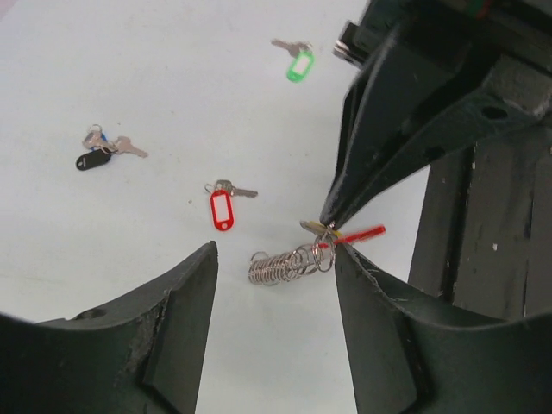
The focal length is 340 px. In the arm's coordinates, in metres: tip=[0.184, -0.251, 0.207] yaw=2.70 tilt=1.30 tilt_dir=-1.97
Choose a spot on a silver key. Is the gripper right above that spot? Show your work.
Silver key: at (296, 47)
Spot straight below the gripper: (302, 308)
Error right in the picture ≈ 0.003 m
Error up in the picture ≈ 0.339 m
Picture right, in the arm's axes = (cos(yaw), sin(yaw)) = (cos(2.70), sin(2.70)) = (-0.904, 0.427)
Picture up, in the arm's axes = (-sin(yaw), cos(yaw)) = (-0.427, -0.904)
Move = error right × picture right + error up × picture up = 0.003 × (-0.904, 0.427) + 0.339 × (-0.427, -0.904) = (-0.147, -0.305) m
Target = tip + move = (0.184, -0.251) + (-0.147, -0.305) = (0.037, -0.556) m
Distance to move = √((-0.147)² + (-0.305)²) = 0.339 m
Lined up (within 0.02 m)? 0.339 ≥ 0.02, so no
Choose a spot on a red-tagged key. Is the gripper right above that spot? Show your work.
Red-tagged key: at (221, 203)
Spot straight below the gripper: (302, 308)
Error right in the picture ≈ -0.087 m
Error up in the picture ≈ 0.114 m
Picture right, in the arm's axes = (cos(yaw), sin(yaw)) = (cos(2.70), sin(2.70)) = (-0.904, 0.427)
Picture up, in the arm's axes = (-sin(yaw), cos(yaw)) = (-0.427, -0.904)
Move = error right × picture right + error up × picture up = -0.087 × (-0.904, 0.427) + 0.114 × (-0.427, -0.904) = (0.030, -0.140) m
Target = tip + move = (0.184, -0.251) + (0.030, -0.140) = (0.214, -0.391) m
Distance to move = √(0.030² + (-0.140)²) = 0.143 m
Lined up (within 0.02 m)? 0.143 ≥ 0.02, so no
